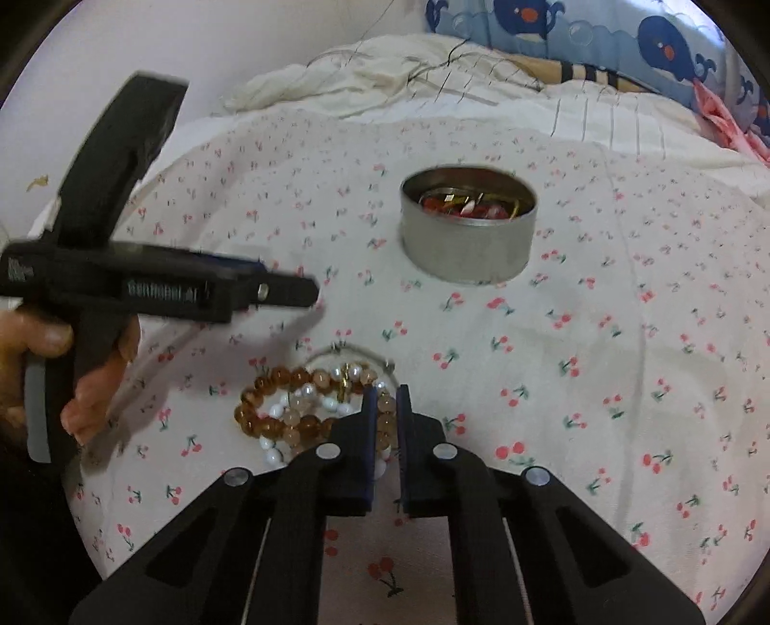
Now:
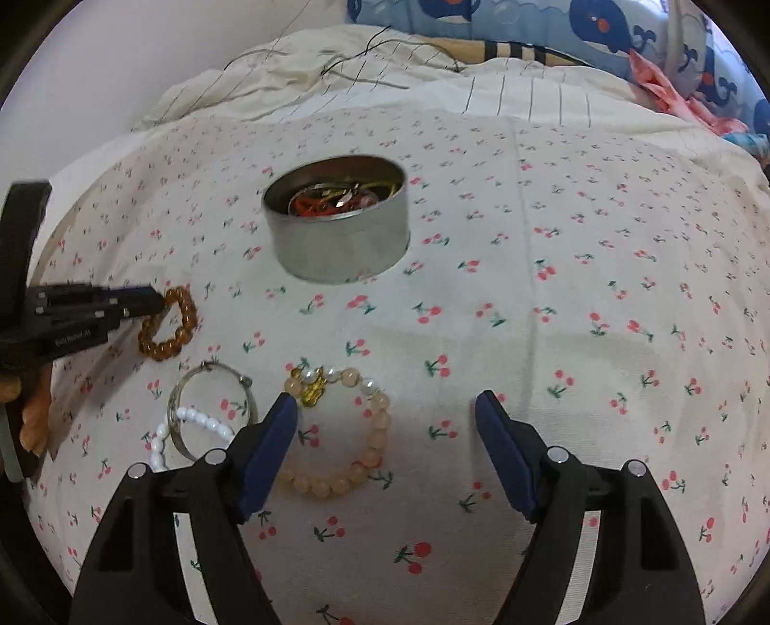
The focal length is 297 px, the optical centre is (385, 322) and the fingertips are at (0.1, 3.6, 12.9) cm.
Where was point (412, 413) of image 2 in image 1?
[550, 405]
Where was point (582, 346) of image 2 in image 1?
[676, 360]
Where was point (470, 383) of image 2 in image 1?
[597, 383]
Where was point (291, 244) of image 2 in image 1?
[433, 241]
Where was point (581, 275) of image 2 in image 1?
[672, 301]
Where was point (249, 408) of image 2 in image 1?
[393, 394]
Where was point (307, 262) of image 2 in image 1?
[443, 261]
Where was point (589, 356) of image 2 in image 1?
[681, 369]
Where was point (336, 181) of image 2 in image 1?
[462, 188]
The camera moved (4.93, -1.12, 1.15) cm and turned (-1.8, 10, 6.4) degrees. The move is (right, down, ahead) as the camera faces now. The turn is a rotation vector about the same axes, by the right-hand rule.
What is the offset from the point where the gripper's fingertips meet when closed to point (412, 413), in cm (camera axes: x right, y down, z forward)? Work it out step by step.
Match in image 1: (550, 405)
Lens distortion: too large to triangulate
Depth by eye ≈ 12.4 cm
Right of the camera ≈ 1.2 cm
Down from the camera ≈ 4.0 cm
Offset = (right, down, depth) - fingertips = (1.2, 4.0, 12.4) - (0.1, 3.6, 12.9) = (1.1, 0.4, -0.5) cm
Between the fingers? yes
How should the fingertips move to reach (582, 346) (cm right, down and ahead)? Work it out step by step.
Match in image 1: (676, 360)
Lens distortion: too large to triangulate
Depth by eye ≈ 12.1 cm
Right of the camera ≈ 9.6 cm
Down from the camera ≈ 1.2 cm
Offset = (right, down, depth) - fingertips = (9.6, 1.2, 12.1) - (0.1, 3.6, 12.9) = (9.5, -2.4, -0.8) cm
Between the fingers? no
